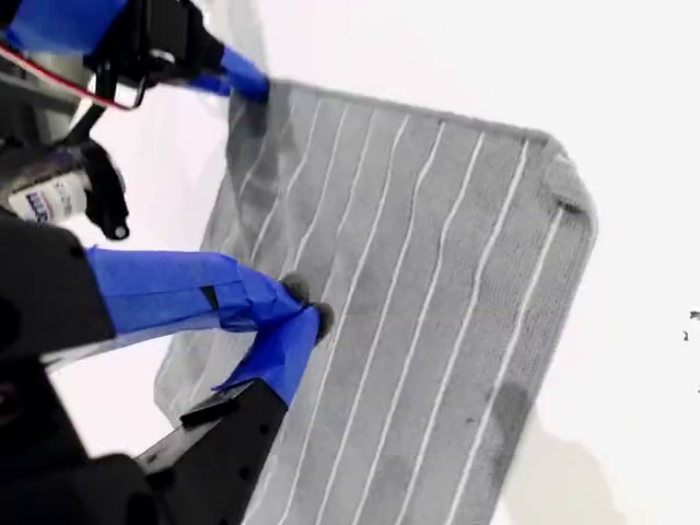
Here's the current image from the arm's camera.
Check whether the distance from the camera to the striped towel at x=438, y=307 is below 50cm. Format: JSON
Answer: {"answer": true}
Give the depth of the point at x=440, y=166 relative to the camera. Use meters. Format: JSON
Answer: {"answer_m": 0.249}
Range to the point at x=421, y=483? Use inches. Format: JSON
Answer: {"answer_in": 9.9}
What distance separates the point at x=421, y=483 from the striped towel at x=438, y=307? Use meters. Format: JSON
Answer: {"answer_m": 0.090}
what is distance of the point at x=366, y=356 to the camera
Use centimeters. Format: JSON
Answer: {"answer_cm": 27.8}
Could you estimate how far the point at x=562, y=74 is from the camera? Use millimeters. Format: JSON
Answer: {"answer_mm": 211}
